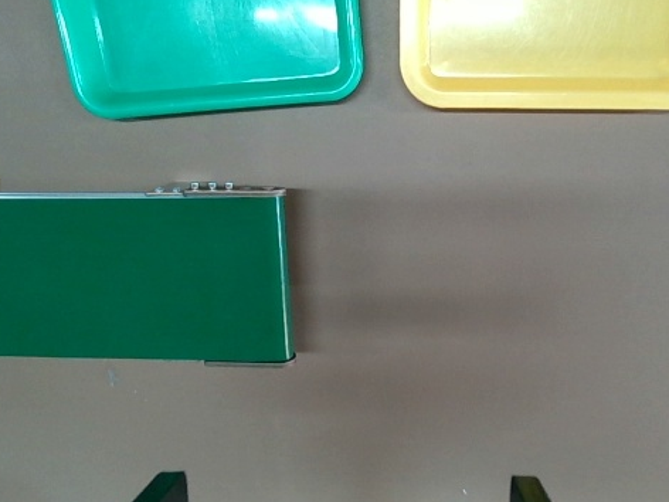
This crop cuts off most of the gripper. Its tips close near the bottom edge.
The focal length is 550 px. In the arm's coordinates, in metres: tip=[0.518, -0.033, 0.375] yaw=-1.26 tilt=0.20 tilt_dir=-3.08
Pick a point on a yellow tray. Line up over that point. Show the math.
Yellow tray: pixel (590, 29)
Where the gripper would land: (394, 232)
Offset right in the image ≈ 0.167 m
Offset up in the image ≈ 0.175 m
Image right, in the arm's axes = (cos(yaw), sin(yaw)) = (cos(-1.26), sin(-1.26)) = (0.306, -0.952)
Image up, in the arm's axes = (-sin(yaw), cos(yaw)) = (0.952, 0.306)
Move = offset right × image right + offset up × image up = 0.167 × (0.306, -0.952) + 0.175 × (0.952, 0.306) = (0.218, -0.105) m
Goal = tip + move = (0.518, -0.033) + (0.218, -0.105) = (0.736, -0.138) m
Distance to move = √(0.218² + (-0.105)²) = 0.242 m
Lined up already (within 0.02 m)? 0.242 ≥ 0.02, so no
